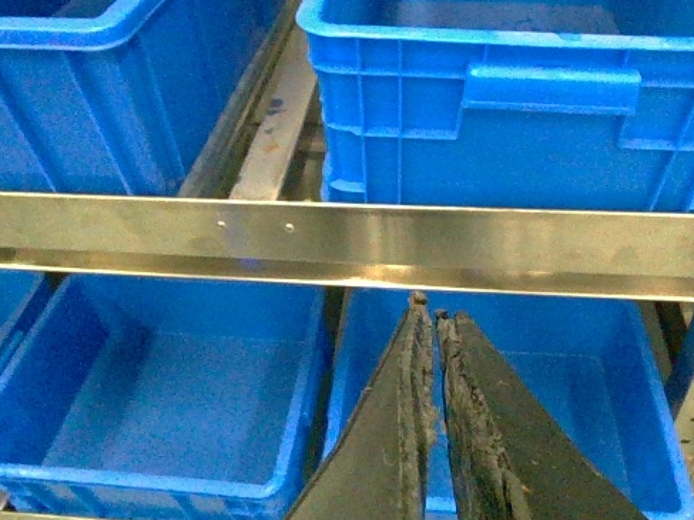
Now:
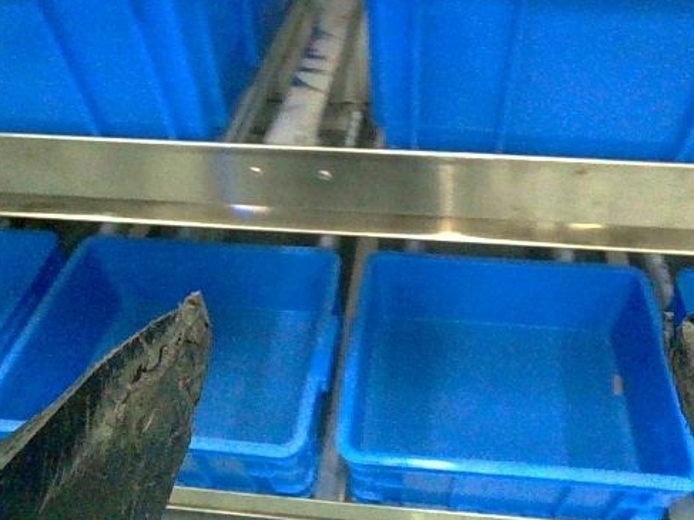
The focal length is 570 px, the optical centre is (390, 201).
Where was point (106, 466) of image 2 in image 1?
on the gripper
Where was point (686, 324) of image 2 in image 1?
on the gripper
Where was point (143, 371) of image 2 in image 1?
on the gripper
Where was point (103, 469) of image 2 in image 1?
on the gripper
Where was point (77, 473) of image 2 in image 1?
on the gripper
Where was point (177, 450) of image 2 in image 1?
on the gripper
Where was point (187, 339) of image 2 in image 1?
on the gripper
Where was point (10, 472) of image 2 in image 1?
on the gripper
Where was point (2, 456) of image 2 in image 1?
on the gripper
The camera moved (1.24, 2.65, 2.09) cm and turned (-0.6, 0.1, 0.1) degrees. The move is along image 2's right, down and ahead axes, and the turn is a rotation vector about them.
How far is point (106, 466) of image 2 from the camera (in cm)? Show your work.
Same point in image 1: it moves with the camera, so can't triangulate
Estimated depth: about 7.2 cm
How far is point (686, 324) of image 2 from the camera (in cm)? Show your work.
Same point in image 1: it moves with the camera, so can't triangulate
Estimated depth: about 9.5 cm
